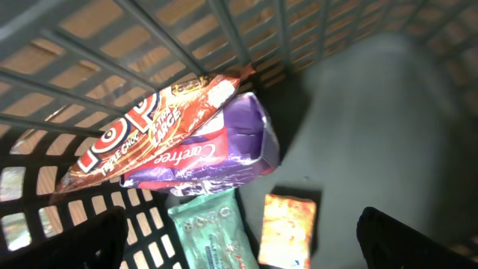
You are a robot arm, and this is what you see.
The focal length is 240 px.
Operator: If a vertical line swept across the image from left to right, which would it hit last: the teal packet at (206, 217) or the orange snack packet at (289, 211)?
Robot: the orange snack packet
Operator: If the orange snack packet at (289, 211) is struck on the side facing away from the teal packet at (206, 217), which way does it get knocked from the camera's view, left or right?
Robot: left
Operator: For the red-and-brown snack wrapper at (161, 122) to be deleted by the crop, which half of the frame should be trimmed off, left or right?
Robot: left
